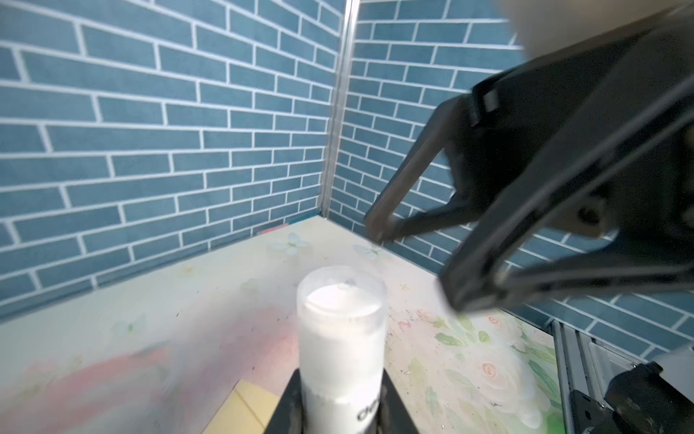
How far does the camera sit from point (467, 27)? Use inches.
The camera is 21.3in from point (467, 27).
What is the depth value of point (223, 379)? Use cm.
Approximately 34.3cm.
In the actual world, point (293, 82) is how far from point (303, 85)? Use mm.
Approximately 35mm.
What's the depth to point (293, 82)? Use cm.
Roughly 62.8cm.
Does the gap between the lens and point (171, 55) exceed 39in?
no
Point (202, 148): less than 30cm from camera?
no
